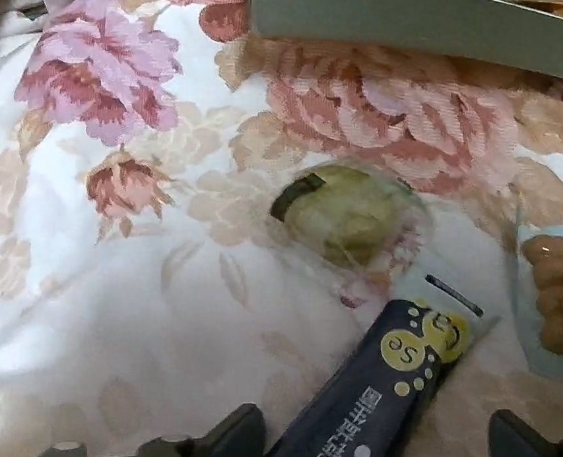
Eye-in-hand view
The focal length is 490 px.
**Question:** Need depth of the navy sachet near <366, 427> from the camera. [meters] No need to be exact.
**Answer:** 0.13 meters from the camera.

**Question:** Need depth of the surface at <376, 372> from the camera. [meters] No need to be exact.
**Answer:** 0.15 meters from the camera.

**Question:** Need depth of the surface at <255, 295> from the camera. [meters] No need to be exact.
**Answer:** 0.20 meters from the camera.

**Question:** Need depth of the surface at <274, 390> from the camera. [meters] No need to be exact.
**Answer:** 0.17 meters from the camera.

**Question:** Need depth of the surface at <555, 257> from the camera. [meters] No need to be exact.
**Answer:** 0.21 meters from the camera.

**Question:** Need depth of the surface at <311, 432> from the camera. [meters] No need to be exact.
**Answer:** 0.13 meters from the camera.

